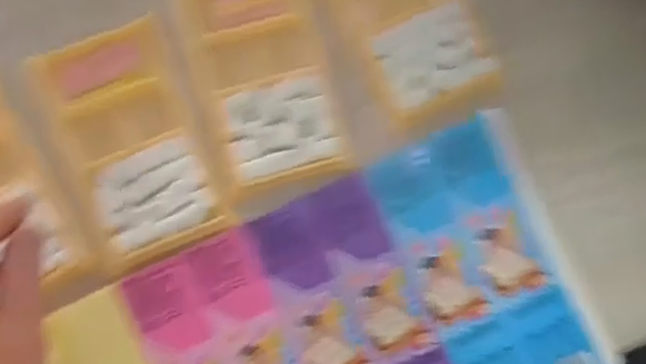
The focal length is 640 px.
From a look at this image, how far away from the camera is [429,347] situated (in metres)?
0.373

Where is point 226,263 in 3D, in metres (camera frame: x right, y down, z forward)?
(-0.057, 0.048, 0.371)

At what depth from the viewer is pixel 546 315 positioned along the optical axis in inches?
14.97

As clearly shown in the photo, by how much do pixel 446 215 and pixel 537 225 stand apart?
56 millimetres

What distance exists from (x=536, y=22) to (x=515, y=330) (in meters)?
0.210

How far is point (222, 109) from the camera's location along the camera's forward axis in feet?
1.239

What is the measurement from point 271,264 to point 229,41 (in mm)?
134

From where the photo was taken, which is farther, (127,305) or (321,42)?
(321,42)

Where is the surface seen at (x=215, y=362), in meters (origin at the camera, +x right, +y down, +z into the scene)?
(-0.063, 0.105, 0.361)

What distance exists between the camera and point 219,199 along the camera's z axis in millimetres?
368

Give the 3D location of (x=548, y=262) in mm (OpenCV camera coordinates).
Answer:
(136, 49, 386)

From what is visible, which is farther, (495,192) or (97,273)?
(495,192)

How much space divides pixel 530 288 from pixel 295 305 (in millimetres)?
143

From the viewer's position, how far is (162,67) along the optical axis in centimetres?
38.1

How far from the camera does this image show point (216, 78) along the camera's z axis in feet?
1.251

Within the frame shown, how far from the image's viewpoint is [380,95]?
394 mm

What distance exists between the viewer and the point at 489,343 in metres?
0.377

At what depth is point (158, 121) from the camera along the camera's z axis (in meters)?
0.374

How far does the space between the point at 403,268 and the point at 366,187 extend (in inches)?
2.11

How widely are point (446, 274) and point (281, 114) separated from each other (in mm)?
138

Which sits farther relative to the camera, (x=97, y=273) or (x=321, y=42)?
(x=321, y=42)
